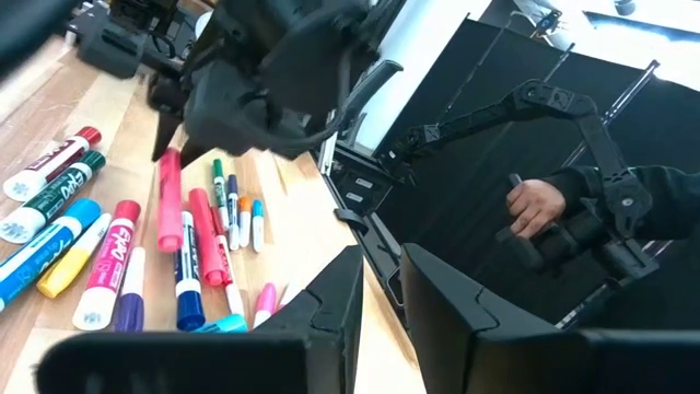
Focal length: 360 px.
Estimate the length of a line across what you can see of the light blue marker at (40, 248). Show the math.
Real span ≈ 1.9 cm
Edges: (31, 239), (52, 261)
Span in pixels = √((52 - 31)² + (261 - 239)²) = 30 px
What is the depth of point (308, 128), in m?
0.25
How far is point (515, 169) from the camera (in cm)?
214.8
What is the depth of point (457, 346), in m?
0.07
